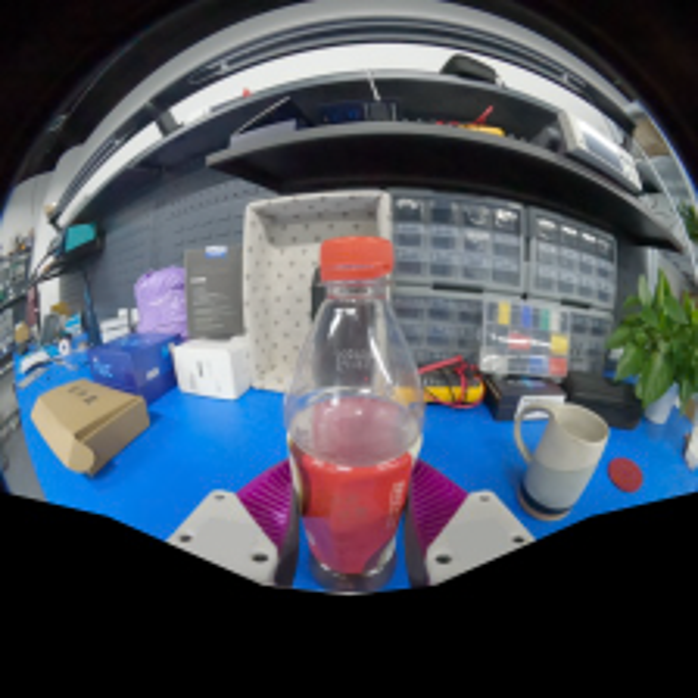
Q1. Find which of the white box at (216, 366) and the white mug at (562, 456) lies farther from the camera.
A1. The white box

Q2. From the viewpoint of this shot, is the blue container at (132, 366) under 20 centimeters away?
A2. No

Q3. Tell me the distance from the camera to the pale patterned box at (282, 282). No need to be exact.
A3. 52 centimeters

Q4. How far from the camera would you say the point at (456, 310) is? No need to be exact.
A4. 49 centimeters

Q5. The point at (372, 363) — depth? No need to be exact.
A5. 9 centimeters

